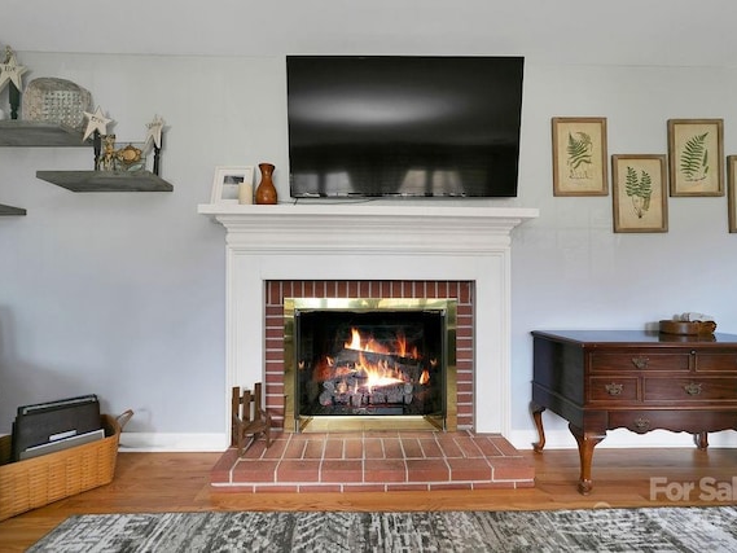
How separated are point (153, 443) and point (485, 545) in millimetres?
1811

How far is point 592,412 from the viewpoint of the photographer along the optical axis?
1854 millimetres

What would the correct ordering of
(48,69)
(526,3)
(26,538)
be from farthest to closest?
(48,69), (526,3), (26,538)

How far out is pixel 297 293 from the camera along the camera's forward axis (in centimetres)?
240

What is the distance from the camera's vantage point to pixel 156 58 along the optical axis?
2344mm

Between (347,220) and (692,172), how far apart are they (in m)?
2.00

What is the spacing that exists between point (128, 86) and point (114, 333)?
1371 mm

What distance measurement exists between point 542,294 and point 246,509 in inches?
72.6

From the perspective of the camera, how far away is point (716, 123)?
2.42 metres

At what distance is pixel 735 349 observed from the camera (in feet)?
6.09

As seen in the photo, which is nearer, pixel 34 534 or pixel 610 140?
pixel 34 534

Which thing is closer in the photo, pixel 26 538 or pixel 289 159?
pixel 26 538

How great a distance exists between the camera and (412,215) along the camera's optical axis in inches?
84.9

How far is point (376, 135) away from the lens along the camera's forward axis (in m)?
2.28

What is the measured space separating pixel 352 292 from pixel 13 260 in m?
1.86

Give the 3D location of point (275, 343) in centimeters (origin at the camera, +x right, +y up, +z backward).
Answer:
(-53, -38, -240)

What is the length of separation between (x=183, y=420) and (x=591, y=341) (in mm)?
2140

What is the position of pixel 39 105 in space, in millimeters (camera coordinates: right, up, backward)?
(-1717, 892, -2206)

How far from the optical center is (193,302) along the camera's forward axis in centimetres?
236

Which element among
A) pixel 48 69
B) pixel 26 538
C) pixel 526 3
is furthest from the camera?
pixel 48 69

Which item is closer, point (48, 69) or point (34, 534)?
point (34, 534)

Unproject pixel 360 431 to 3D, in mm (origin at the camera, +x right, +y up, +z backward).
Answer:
(-44, -869, -2359)

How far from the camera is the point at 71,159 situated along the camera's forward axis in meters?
2.34
